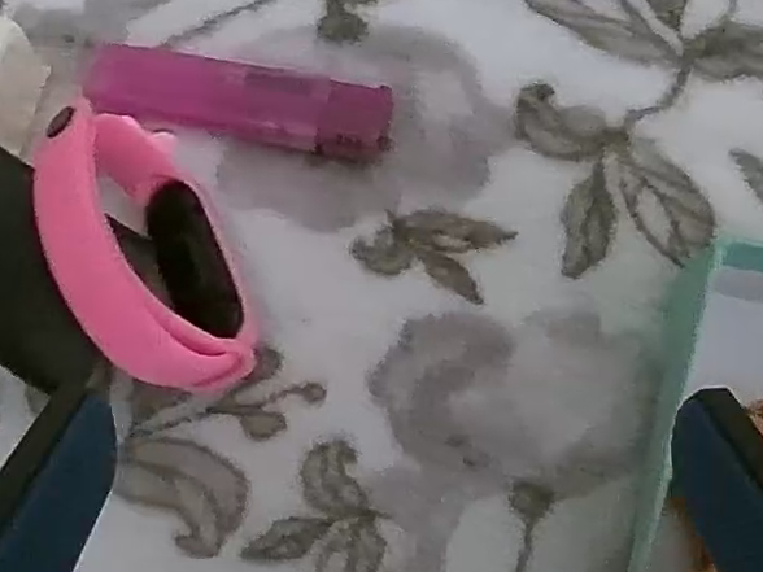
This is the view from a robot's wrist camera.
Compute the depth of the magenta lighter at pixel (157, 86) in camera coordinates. Approximately 8.0 inches
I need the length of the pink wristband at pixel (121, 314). Approximately 2.6 inches
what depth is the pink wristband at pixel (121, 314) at Approximately 5.8 inches
